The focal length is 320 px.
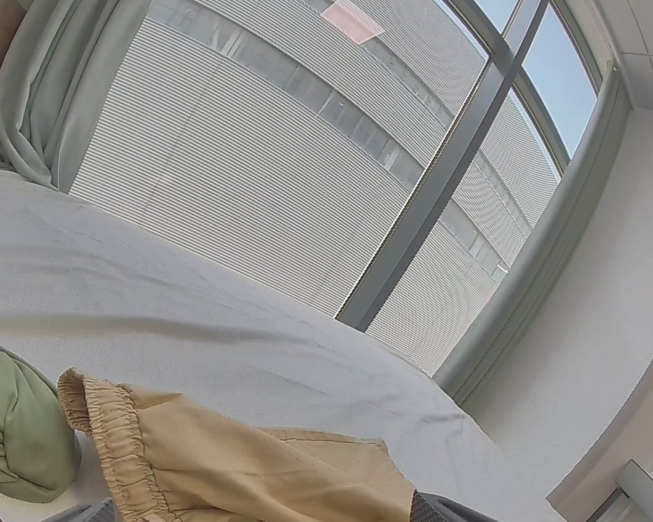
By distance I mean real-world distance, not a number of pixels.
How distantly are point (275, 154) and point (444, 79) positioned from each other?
3.031ft

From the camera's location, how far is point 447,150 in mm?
1521

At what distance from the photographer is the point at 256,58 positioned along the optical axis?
1068mm

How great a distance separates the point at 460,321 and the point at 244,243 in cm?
130.3

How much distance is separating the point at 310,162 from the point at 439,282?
34.73 inches

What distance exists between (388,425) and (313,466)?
44.5 centimetres

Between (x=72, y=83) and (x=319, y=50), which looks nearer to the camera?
(x=72, y=83)

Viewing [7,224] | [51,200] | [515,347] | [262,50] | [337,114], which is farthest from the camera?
[515,347]

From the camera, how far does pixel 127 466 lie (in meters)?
0.128

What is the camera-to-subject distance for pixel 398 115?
1402mm

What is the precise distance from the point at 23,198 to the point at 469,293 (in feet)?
6.452

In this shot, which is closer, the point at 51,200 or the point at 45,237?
the point at 45,237

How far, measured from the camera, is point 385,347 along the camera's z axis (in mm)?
1481

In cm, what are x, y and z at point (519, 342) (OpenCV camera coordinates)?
(124.7, 44.8, 189.7)

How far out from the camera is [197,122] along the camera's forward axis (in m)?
1.034

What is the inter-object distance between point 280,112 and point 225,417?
1.184m

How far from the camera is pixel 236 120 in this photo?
1099 millimetres

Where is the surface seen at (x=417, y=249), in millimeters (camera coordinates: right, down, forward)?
(415, -61, 1488)

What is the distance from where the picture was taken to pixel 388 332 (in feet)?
5.217

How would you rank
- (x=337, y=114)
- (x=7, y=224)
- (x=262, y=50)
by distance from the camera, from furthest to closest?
(x=337, y=114)
(x=262, y=50)
(x=7, y=224)

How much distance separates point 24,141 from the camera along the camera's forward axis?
25.44 inches

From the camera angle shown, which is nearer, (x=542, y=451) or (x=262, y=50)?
(x=262, y=50)

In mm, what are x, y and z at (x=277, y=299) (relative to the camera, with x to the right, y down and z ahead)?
(-167, 129, 1096)
